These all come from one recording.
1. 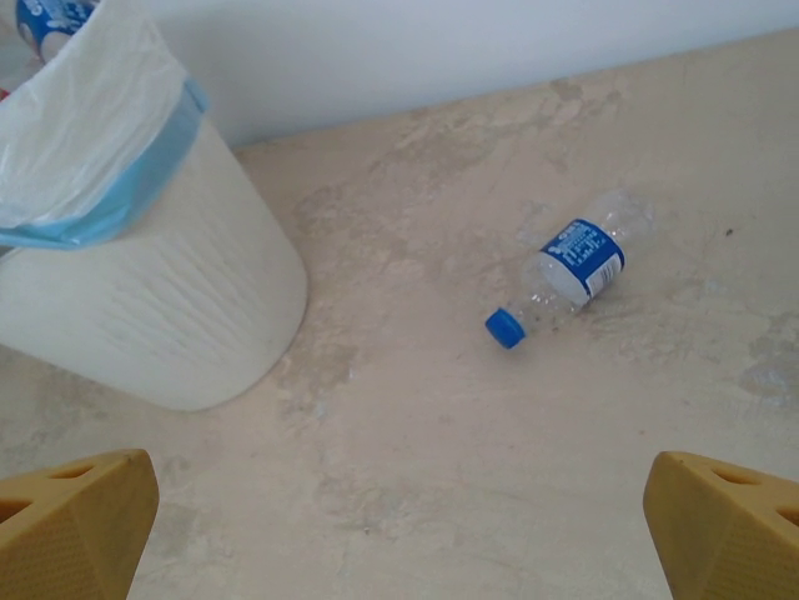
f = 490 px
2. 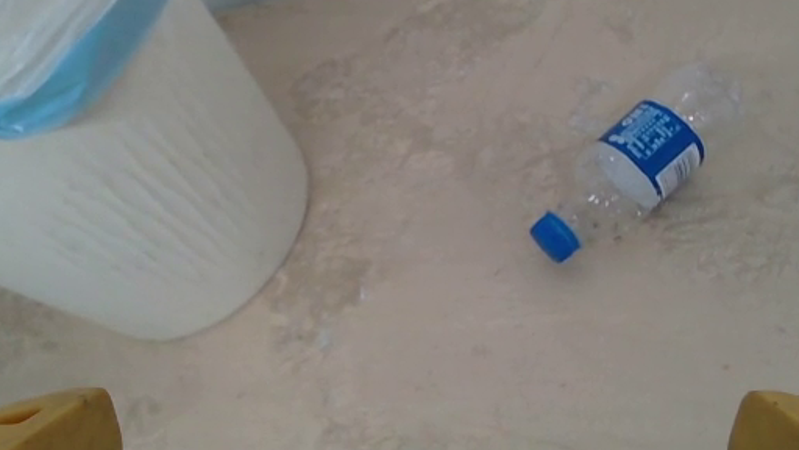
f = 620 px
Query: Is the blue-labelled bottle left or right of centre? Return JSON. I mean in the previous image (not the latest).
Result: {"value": "right"}
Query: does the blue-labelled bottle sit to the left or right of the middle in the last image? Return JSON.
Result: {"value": "right"}
